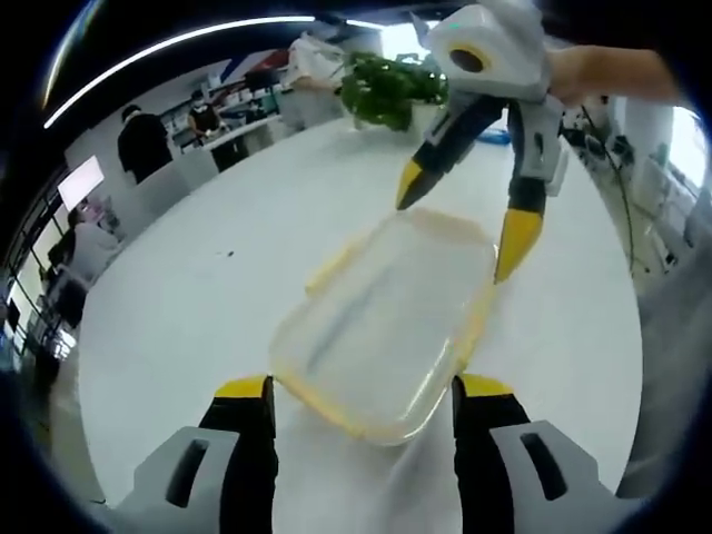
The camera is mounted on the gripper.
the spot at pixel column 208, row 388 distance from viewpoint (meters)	0.179
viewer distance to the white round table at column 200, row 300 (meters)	0.269
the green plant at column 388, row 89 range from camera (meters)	0.457
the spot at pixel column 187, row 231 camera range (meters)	0.441
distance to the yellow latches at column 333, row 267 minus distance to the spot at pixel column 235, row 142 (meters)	-2.398
